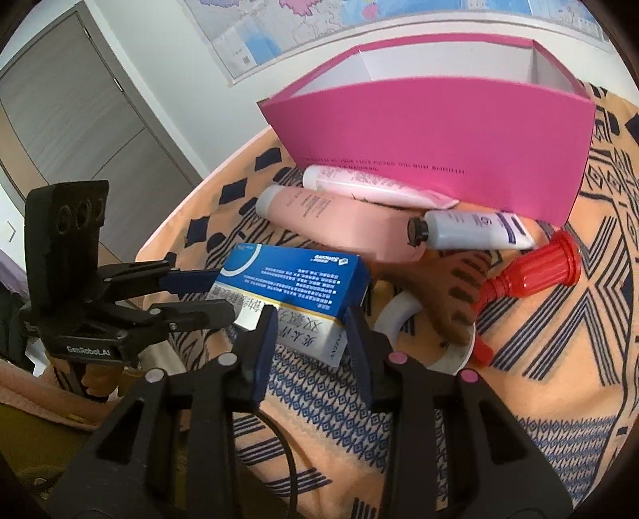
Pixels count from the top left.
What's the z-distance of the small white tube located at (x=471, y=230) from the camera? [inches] Approx. 4.8 inches
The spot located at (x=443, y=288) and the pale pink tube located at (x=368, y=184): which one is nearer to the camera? The spot located at (x=443, y=288)
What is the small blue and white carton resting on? It is resting on the patterned cloth.
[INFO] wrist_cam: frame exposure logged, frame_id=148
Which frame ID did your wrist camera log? The logged frame ID was 148.
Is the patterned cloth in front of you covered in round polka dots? No, the cloth has dark geometric shapes and lines rather than polka dots.
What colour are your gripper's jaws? Black.
